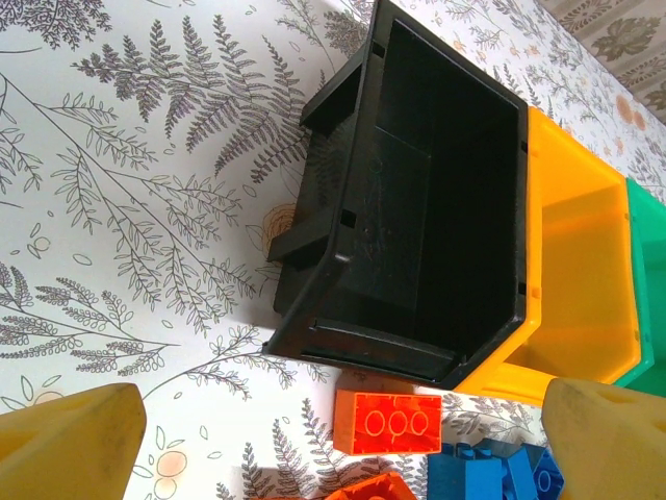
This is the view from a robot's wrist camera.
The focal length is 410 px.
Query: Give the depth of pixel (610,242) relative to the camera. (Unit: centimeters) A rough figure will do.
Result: 30 centimetres.
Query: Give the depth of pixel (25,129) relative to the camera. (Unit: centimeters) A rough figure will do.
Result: 18 centimetres.
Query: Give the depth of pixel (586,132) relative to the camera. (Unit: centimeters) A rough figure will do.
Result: 46 centimetres.
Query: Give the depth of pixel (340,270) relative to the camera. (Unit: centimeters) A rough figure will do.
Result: 16 centimetres.
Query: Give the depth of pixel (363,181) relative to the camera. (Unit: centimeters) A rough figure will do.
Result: 17 centimetres.
